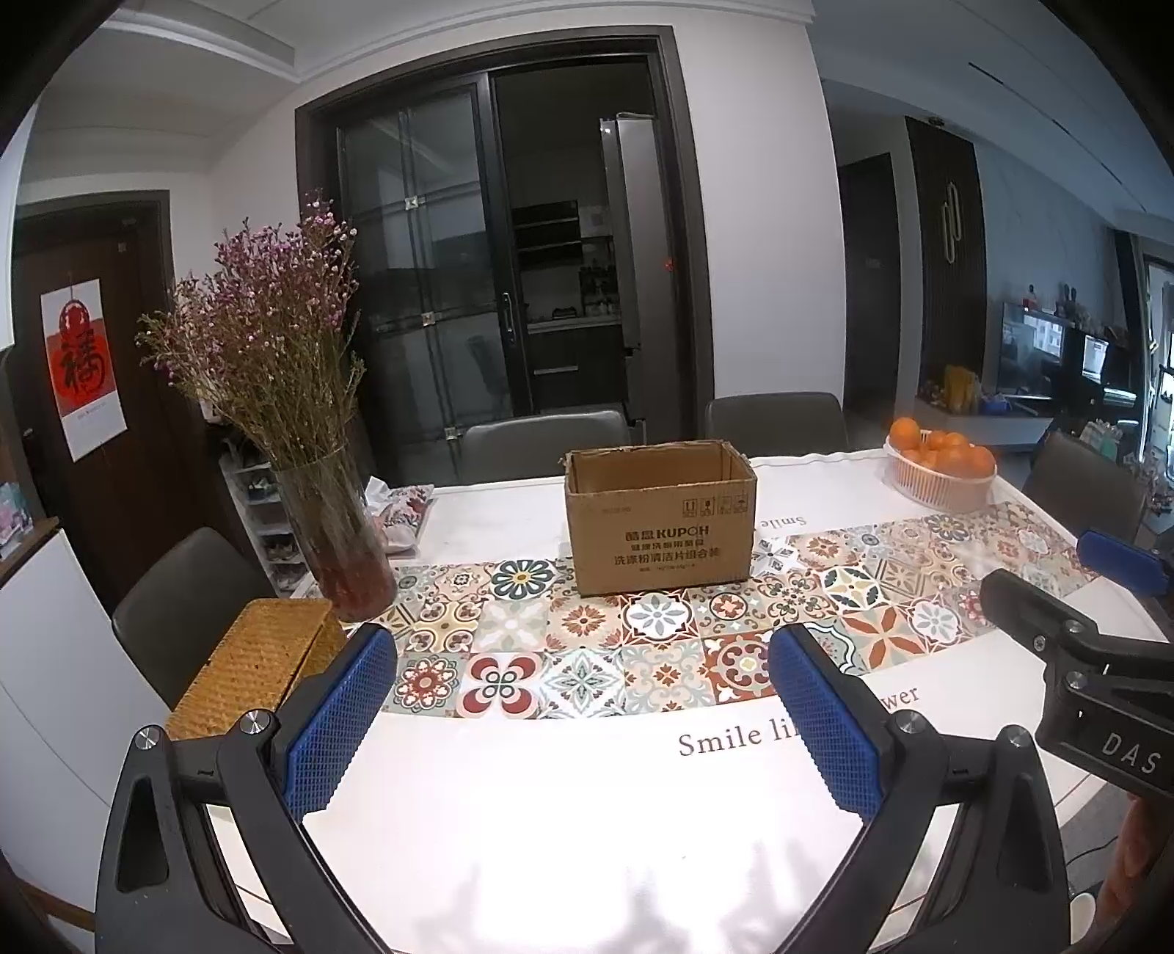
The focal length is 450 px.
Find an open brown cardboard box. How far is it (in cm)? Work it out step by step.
Location: (661, 529)
Edges: (568, 524), (756, 509)
Apparent size = sqrt((756 - 568)^2 + (524 - 509)^2) = 189 px
True size ≈ 23.0 cm
Depth = focal length * true size / apparent size = 450 * 23.0 / 189 = 54.8 cm
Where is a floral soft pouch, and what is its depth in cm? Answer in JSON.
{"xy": [400, 518], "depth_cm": 74.8}
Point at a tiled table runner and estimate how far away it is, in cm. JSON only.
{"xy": [588, 639], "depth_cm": 52.2}
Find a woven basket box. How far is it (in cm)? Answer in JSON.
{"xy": [257, 661], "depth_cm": 38.5}
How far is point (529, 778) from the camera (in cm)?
36.2
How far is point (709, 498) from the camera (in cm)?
51.6
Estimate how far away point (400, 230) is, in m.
1.470
